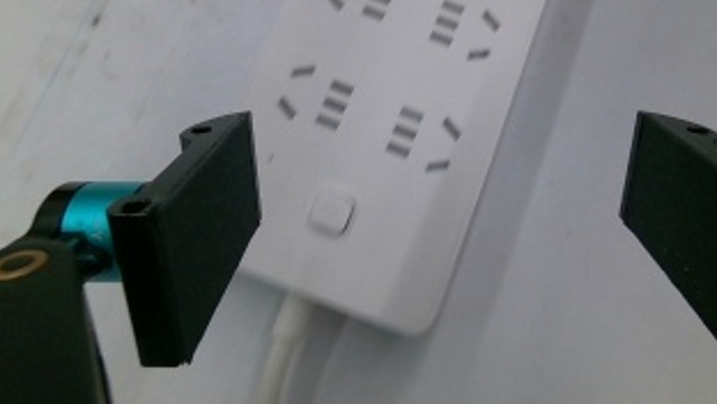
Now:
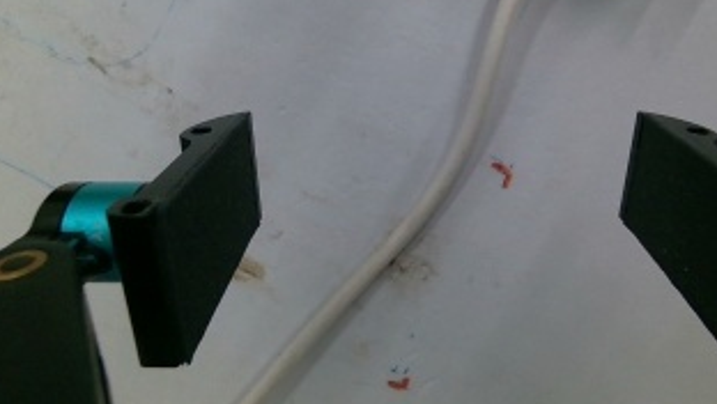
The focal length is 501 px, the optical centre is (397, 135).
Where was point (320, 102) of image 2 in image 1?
out of view
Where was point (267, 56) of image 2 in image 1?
out of view
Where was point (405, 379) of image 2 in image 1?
out of view
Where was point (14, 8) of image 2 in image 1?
out of view
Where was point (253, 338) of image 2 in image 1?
out of view
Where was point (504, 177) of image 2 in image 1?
out of view
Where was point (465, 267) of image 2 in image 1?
out of view
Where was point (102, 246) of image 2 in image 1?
on the gripper
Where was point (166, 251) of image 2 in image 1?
on the gripper
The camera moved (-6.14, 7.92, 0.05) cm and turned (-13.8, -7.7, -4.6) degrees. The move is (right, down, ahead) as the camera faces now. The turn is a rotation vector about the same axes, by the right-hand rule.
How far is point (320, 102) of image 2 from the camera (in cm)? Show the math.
In image 1: out of view, so can't triangulate
Estimated depth ≈ 20.3 cm
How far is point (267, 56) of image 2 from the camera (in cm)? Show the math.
In image 1: out of view, so can't triangulate
Estimated depth ≈ 20.3 cm
